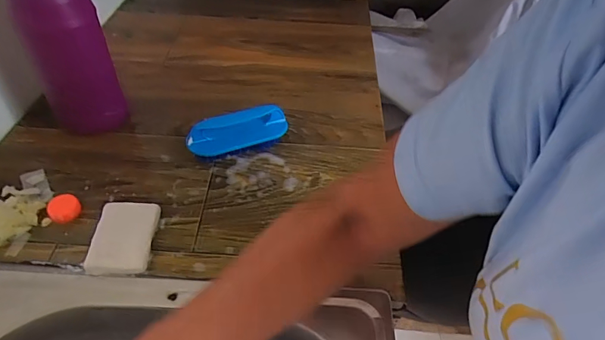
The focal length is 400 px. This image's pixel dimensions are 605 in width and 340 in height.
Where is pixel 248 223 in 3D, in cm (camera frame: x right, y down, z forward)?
(-6.0, 6.0, 44.6)

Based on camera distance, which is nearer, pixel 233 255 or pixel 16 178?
pixel 233 255

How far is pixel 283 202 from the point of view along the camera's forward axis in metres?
0.47

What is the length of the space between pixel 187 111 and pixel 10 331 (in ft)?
1.07

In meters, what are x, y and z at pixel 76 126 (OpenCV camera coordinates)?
(-0.294, -0.057, 0.525)

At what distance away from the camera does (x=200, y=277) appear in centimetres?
40.0

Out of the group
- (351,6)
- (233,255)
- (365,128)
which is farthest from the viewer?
(351,6)

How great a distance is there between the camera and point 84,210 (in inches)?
17.57

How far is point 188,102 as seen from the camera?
58.8 cm

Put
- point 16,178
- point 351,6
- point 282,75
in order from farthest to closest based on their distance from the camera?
point 351,6
point 282,75
point 16,178

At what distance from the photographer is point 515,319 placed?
0.21 meters

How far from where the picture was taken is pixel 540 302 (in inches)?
7.53

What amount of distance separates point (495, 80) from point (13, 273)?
444 millimetres

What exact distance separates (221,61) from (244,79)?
6.3 cm

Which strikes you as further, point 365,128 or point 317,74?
point 317,74

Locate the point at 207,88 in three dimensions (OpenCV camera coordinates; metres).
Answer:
(-0.146, -0.125, 0.618)

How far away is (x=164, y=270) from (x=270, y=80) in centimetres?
35.1

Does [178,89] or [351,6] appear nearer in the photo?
[178,89]

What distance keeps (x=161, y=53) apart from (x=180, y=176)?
297mm

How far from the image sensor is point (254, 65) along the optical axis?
66.5 cm

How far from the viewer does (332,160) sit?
0.52 meters

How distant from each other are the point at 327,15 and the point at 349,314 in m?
0.60

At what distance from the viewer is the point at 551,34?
0.18m
